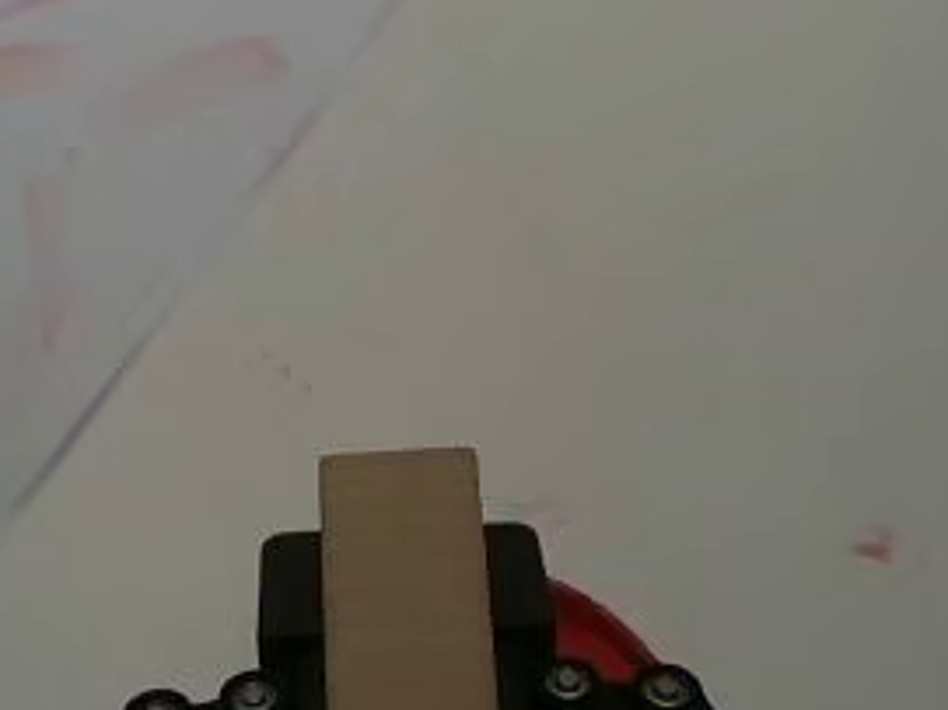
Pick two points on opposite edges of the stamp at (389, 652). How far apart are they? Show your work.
Actual size ~ 1.7 cm
Opposite edges: (325, 656), (493, 648)
Apparent size = sqrt((493 - 325)**2 + (656 - 648)**2) = 168 px
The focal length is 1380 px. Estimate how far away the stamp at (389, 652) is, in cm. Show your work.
Depth = focal length * actual size / apparent size = 1380 * 1.7 / 168 = 14.0 cm
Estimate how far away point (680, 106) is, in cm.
29.4
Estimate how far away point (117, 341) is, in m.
0.250
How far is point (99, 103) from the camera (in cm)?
28.2
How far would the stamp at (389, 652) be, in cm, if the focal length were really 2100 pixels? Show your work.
Depth = focal length * actual size / apparent size = 2100 * 1.7 / 168 = 21.2 cm
